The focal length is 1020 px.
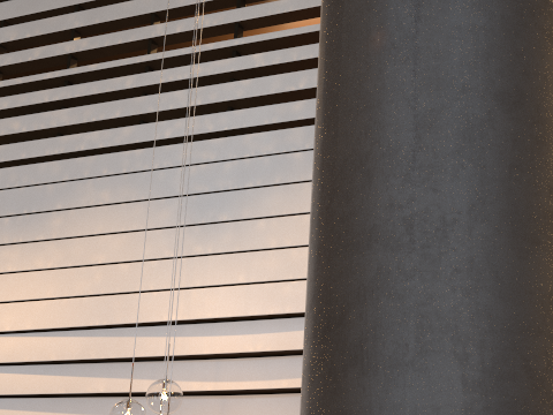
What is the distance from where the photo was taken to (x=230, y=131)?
577 cm

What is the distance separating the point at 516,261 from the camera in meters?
1.05

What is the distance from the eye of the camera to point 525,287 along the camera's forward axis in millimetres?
1039

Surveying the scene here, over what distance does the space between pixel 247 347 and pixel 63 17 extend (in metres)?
2.68

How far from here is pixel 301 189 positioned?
5389mm

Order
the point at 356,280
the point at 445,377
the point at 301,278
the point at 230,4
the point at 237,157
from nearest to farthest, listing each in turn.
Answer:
the point at 445,377
the point at 356,280
the point at 301,278
the point at 237,157
the point at 230,4

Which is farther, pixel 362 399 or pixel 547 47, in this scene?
pixel 547 47

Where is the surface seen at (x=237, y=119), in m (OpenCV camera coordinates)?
(-0.21, -0.48, 5.73)

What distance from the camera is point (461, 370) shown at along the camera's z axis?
3.31 ft

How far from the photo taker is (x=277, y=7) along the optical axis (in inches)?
234

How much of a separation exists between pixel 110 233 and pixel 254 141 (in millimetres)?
1000

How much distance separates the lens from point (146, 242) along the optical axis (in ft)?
18.7

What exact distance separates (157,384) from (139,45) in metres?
2.54

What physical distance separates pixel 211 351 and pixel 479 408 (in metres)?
4.44

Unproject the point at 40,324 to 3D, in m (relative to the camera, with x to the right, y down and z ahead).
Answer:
(-1.34, 0.67, 5.85)

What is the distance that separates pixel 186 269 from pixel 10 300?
1.17 m

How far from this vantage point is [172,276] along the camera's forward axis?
200 inches

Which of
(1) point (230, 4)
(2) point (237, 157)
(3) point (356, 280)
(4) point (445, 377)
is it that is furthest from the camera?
(1) point (230, 4)

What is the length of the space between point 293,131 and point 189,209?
28.2 inches

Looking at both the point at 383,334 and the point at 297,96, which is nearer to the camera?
the point at 383,334

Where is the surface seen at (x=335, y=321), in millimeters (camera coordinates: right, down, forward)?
(65, 125, 1107)

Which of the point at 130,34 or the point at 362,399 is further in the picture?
the point at 130,34

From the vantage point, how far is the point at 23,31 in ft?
22.4
